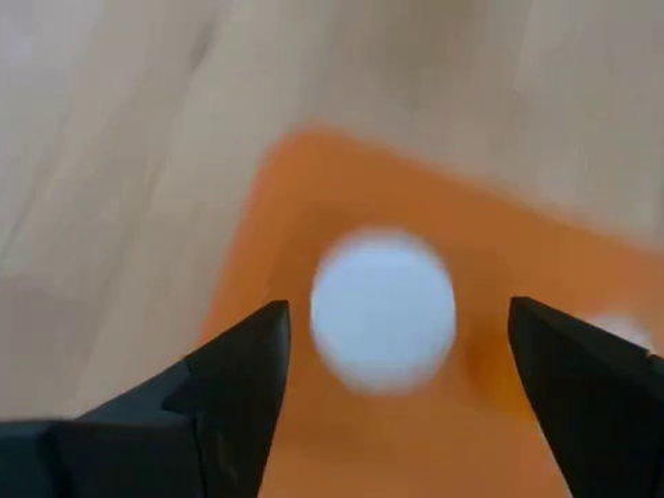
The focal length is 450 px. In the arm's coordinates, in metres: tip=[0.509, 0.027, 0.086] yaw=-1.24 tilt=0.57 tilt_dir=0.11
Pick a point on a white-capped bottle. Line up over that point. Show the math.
White-capped bottle: pixel (382, 307)
Spot straight below the gripper: (395, 325)
Gap right in the picture ~ -0.003 m
Gap up in the picture ~ 0.004 m
Picture right, in the arm's axes = (cos(yaw), sin(yaw)) = (cos(-1.24), sin(-1.24)) = (0.325, -0.946)
Picture up, in the arm's axes = (-sin(yaw), cos(yaw)) = (0.946, 0.325)
Move = gap right * picture right + gap up * picture up = -0.003 * (0.325, -0.946) + 0.004 * (0.946, 0.325) = (0.003, 0.004) m
Target = tip + move = (0.509, 0.027) + (0.003, 0.004) = (0.512, 0.031) m
Length of the move = sqrt(0.003**2 + 0.004**2) = 0.005 m
Lined up before moving (within 0.02 m)? 0.005 < 0.02, so yes
